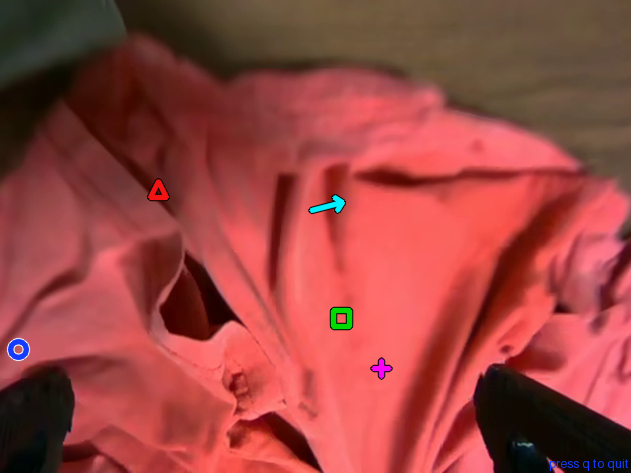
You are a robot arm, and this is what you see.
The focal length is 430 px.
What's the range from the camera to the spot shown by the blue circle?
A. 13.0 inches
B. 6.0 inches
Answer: B.
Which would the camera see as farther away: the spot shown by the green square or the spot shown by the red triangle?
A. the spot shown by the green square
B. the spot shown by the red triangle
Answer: A.
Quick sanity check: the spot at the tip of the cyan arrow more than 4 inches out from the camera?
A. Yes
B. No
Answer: A.
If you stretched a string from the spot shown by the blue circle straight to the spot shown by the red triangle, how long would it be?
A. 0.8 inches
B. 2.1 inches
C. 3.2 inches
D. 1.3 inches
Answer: C.
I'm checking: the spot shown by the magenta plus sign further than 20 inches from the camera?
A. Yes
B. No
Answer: B.
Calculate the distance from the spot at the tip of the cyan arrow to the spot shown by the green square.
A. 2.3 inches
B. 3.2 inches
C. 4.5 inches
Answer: A.
